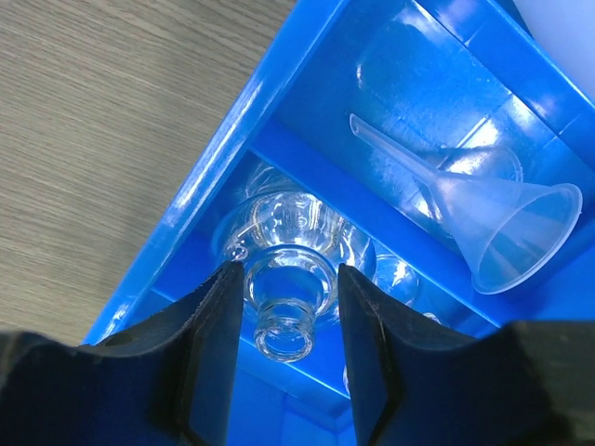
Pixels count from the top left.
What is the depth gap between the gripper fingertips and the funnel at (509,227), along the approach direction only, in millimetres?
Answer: 25 mm forward.
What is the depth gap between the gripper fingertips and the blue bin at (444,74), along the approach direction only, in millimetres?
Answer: 84 mm forward.
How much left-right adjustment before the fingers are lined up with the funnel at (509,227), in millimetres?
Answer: Approximately 102 mm right.
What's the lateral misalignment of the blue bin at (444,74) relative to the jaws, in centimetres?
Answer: About 7.4 cm right, I think.
